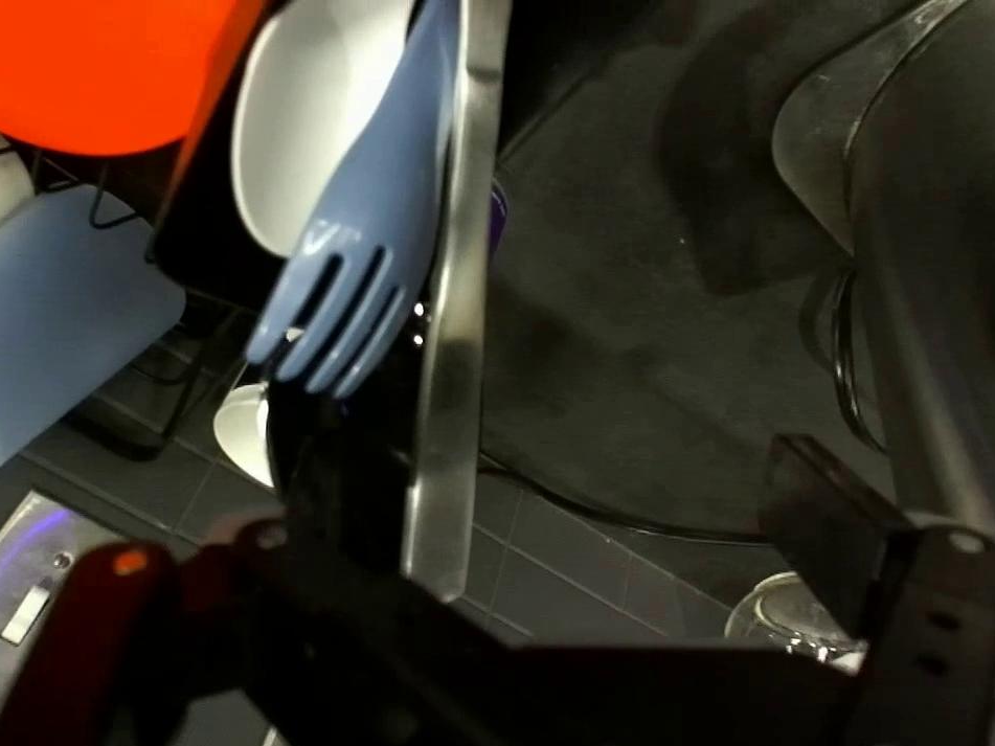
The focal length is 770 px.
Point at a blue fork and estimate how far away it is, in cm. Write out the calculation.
Location: (371, 231)
Edges: (299, 382), (455, 79)
Size in pixels = sqrt((455 - 299)**2 + (382 - 79)**2) = 341 px
Physical size ~ 6.9 cm
Depth = focal length * physical size / size in pixels = 770 * 6.9 / 341 = 15.6 cm
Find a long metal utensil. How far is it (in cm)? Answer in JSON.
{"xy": [456, 345], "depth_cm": 16.2}
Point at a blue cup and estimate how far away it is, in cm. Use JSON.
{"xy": [16, 325], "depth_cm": 32.5}
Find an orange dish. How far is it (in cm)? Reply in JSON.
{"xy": [59, 64], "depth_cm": 27.0}
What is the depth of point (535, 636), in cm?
49.2
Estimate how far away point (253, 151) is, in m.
0.138
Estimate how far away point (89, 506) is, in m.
0.400
